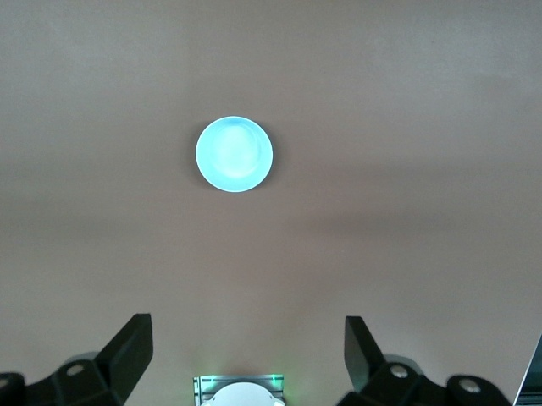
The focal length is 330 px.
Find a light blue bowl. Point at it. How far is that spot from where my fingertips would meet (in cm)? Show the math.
Where the fingertips would meet: at (251, 323), depth ≈ 16.4 cm
Light blue bowl: at (234, 150), depth ≈ 55.4 cm
Forward = object depth - fingertip depth = 55.4 - 16.4 = 39.0 cm
Right of the fingertips ≈ -5.5 cm
Down from the fingertips ≈ -15.1 cm
Straight-line distance = √(forward² + right² + down²) = √(39.0² + (-5.5)² + (-15.1)²) = 42.2 cm
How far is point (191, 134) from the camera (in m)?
0.542
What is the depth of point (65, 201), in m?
0.561
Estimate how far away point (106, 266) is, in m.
0.605
